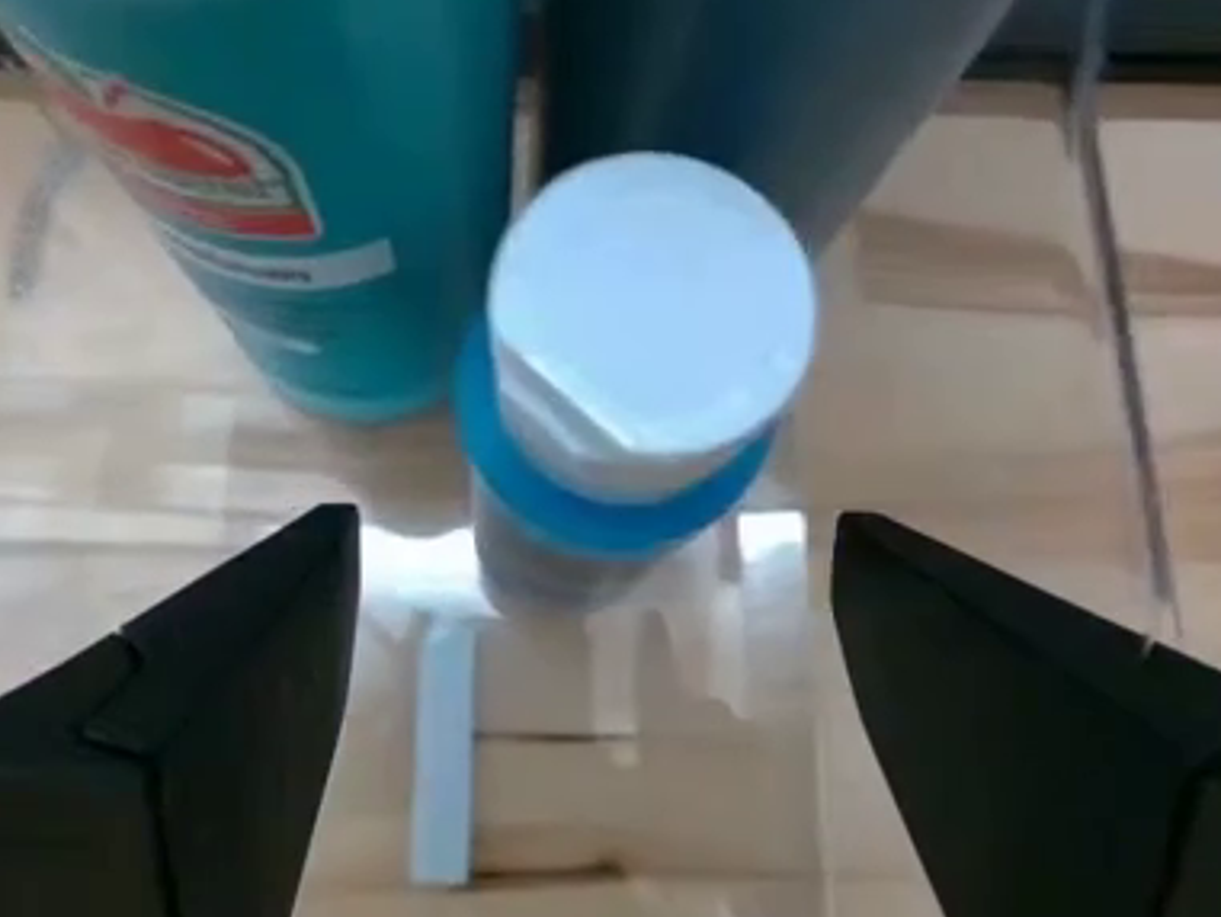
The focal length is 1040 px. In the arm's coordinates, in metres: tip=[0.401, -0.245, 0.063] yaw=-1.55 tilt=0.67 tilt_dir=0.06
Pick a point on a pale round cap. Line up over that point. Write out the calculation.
Pale round cap: at (645, 370)
Where the gripper would land: (600, 550)
Offset right in the image ≈ 0.002 m
Offset up in the image ≈ 0.010 m
Image right, in the arm's axes = (cos(yaw), sin(yaw)) = (cos(-1.55), sin(-1.55)) = (0.021, -1.000)
Image up, in the arm's axes = (-sin(yaw), cos(yaw)) = (1.000, 0.021)
Move = offset right × image right + offset up × image up = 0.002 × (0.021, -1.000) + 0.010 × (1.000, 0.021) = (0.010, -0.002) m
Target = tip + move = (0.401, -0.245) + (0.010, -0.002) = (0.411, -0.247) m
Distance to move = √(0.010² + (-0.002)²) = 0.010 m
Lined up to begin with (within 0.02 m)? 0.010 < 0.02, so yes
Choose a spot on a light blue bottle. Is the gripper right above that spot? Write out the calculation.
Light blue bottle: at (229, 81)
Where the gripper would land: (600, 550)
Offset right in the image ≈ -0.030 m
Offset up in the image ≈ 0.031 m
Image right, in the arm's axes = (cos(yaw), sin(yaw)) = (cos(-1.55), sin(-1.55)) = (0.021, -1.000)
Image up, in the arm's axes = (-sin(yaw), cos(yaw)) = (1.000, 0.021)
Move = offset right × image right + offset up × image up = -0.030 × (0.021, -1.000) + 0.031 × (1.000, 0.021) = (0.030, 0.031) m
Target = tip + move = (0.401, -0.245) + (0.030, 0.031) = (0.431, -0.214) m
Distance to move = √(0.030² + 0.031²) = 0.043 m
Lined up (within 0.02 m)? 0.043 ≥ 0.02, so no
